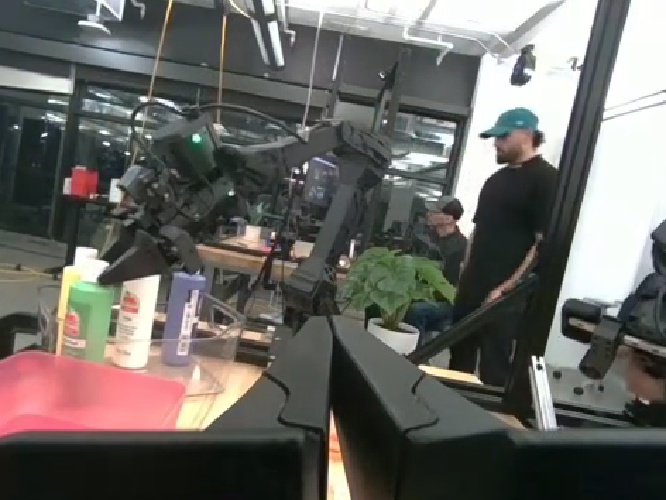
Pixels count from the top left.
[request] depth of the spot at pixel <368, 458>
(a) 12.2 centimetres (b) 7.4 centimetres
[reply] b
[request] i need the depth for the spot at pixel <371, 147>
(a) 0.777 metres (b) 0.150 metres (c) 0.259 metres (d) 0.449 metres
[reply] a
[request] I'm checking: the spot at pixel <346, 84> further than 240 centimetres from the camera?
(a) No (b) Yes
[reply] b
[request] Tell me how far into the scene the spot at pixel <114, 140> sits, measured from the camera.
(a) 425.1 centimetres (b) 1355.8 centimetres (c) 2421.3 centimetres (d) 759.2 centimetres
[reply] a
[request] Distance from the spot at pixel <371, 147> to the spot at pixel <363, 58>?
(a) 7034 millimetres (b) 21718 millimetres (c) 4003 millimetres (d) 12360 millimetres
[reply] c
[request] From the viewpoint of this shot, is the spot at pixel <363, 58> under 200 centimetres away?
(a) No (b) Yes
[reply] a
